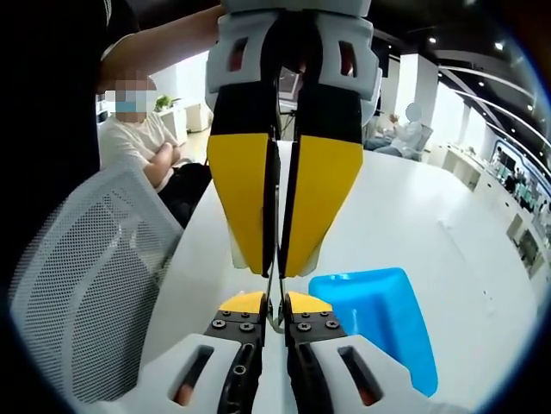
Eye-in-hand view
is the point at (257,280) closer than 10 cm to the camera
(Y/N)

N.

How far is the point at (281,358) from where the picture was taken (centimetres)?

14.2

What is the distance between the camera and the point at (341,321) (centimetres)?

17.3

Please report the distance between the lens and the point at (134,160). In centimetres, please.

20.2

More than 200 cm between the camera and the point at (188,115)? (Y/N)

Y.

